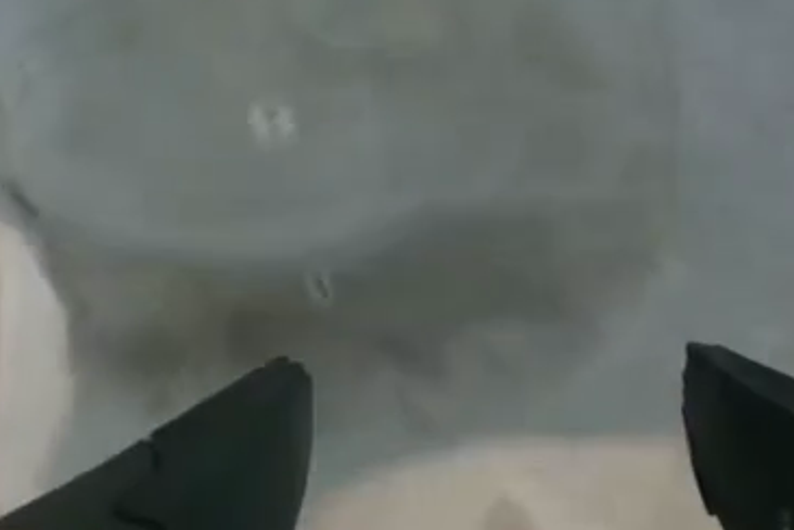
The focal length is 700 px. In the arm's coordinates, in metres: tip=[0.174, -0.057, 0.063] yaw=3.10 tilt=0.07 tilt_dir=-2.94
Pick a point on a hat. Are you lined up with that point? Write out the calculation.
Hat: pixel (465, 172)
Where the gripper would land: (448, 228)
Gap right in the picture ≈ 0.004 m
Gap up in the picture ≈ 0.014 m
Picture right, in the arm's axes = (cos(yaw), sin(yaw)) = (cos(3.10), sin(3.10)) = (-0.999, 0.042)
Picture up, in the arm's axes = (-sin(yaw), cos(yaw)) = (-0.042, -0.999)
Move = gap right · picture right + gap up · picture up = 0.004 · (-0.999, 0.042) + 0.014 · (-0.042, -0.999) = (-0.005, -0.014) m
New position = tip + move = (0.174, -0.057) + (-0.005, -0.014) = (0.169, -0.071) m
Distance to move = √((-0.005)² + (-0.014)²) = 0.015 m
Lined up (within 0.02 m)? 0.015 < 0.02, so yes
